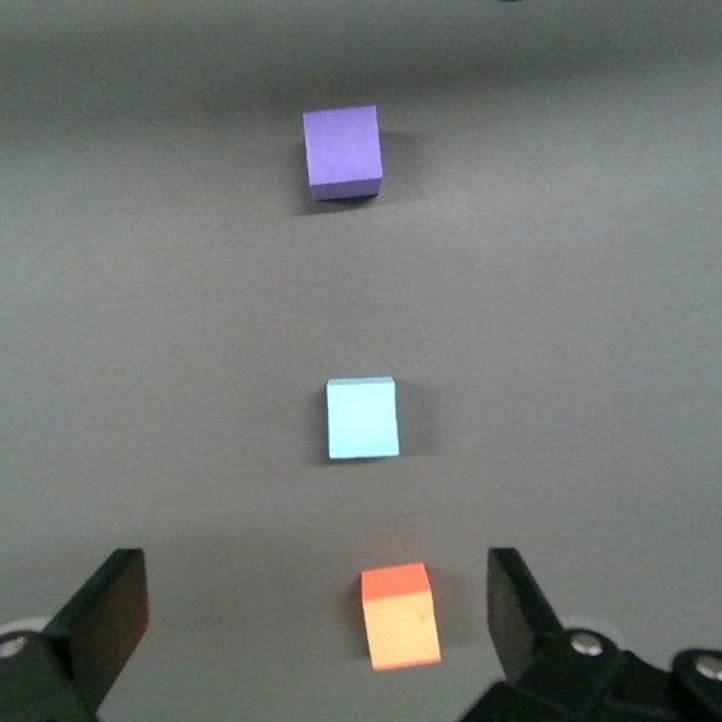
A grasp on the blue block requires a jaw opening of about 0.062 meters.
